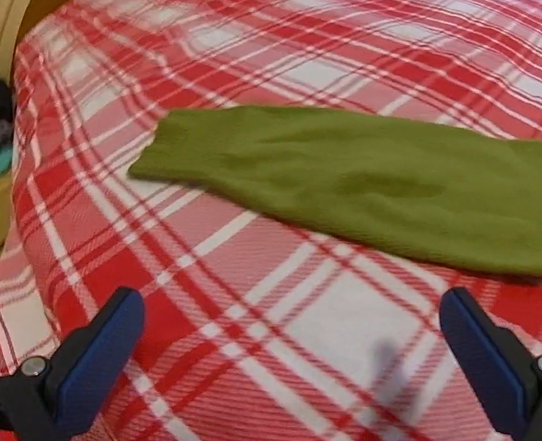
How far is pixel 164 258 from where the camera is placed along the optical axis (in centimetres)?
17.5

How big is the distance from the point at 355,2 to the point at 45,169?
453mm

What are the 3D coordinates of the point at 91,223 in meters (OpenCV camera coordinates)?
(-0.111, 0.004, 0.199)

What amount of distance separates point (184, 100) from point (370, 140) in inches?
6.36

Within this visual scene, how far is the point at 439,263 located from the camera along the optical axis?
0.528 ft

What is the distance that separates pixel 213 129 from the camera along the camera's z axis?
9.19 inches

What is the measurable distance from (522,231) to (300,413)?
15.2 cm

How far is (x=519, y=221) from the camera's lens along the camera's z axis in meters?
0.168

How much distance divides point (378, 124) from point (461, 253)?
4.35 inches

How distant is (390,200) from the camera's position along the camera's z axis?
0.185m

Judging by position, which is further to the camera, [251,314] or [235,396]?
[251,314]

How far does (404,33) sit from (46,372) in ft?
1.411

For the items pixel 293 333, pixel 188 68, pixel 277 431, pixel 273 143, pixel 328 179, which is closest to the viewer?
pixel 277 431

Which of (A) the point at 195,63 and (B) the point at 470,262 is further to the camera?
(A) the point at 195,63

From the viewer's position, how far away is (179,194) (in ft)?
0.674

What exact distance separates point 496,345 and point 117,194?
214 millimetres

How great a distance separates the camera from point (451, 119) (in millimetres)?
240

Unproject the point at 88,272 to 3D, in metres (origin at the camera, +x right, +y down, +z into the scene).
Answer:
(-0.100, 0.030, 0.175)

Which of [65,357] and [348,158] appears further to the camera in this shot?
[348,158]

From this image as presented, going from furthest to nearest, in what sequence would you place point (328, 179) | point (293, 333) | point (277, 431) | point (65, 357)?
1. point (328, 179)
2. point (293, 333)
3. point (277, 431)
4. point (65, 357)

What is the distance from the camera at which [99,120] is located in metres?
0.278

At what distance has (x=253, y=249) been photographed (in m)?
0.175

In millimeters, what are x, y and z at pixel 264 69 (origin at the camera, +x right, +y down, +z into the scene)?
(-7, -138, 304)
